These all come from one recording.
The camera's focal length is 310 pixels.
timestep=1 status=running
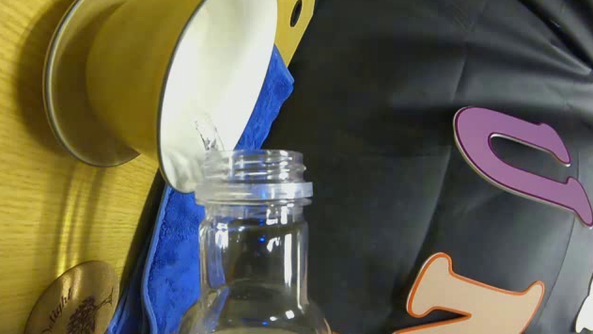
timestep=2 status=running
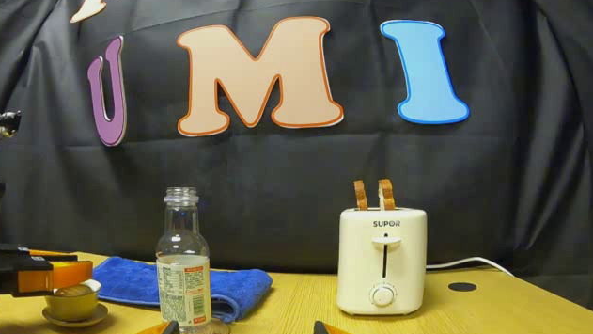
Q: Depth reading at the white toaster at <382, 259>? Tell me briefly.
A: It's 34.8 cm away.
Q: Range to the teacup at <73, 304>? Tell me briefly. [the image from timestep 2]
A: Estimated at 24.0 cm.
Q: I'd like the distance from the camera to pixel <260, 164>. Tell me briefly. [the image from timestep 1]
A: About 9.5 cm from the camera.
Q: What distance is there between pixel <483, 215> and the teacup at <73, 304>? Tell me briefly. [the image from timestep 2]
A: Roughly 70.0 cm in a straight line.
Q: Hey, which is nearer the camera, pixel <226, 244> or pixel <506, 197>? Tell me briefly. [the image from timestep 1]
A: pixel <226, 244>
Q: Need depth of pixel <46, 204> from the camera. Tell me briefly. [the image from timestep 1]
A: Depth: 11.6 cm.
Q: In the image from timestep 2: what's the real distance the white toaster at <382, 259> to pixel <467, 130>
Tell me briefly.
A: It comes to 37.3 cm.
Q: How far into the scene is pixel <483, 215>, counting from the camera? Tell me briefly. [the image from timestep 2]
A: Roughly 52.0 cm.
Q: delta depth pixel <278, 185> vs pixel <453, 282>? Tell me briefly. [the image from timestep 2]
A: About 13.1 cm further away.
